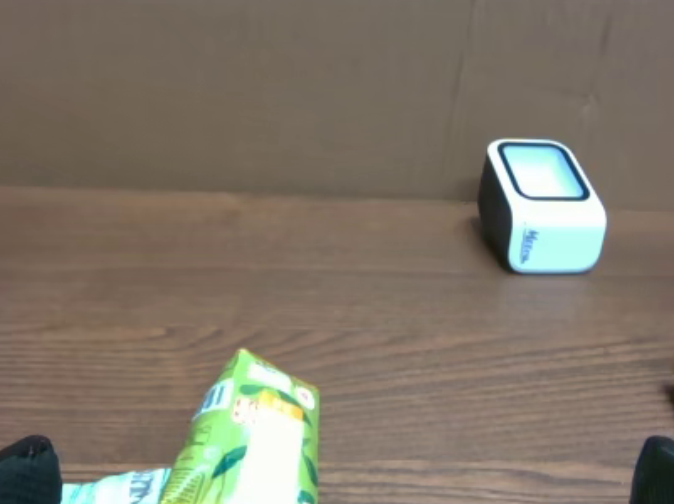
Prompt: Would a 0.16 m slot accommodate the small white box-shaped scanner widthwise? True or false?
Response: true

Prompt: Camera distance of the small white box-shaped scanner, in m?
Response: about 0.48 m

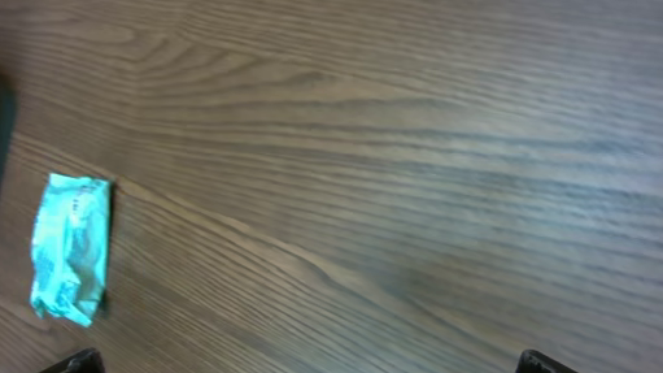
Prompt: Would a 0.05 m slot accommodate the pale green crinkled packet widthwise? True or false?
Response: false

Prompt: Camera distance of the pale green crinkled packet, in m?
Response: about 0.35 m

